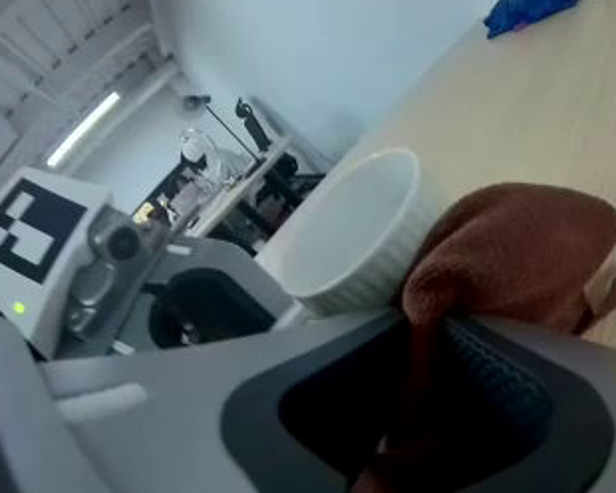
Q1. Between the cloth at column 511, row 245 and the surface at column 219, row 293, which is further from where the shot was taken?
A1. The surface at column 219, row 293

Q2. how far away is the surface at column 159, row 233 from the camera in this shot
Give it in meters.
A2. 0.189 meters

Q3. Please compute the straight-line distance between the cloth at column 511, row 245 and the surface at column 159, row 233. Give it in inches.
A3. 7.4 inches

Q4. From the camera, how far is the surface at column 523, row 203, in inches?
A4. 3.8 inches

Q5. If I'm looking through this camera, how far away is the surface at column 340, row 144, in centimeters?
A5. 218.6 centimeters

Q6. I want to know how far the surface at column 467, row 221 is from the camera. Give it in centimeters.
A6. 10.6 centimeters

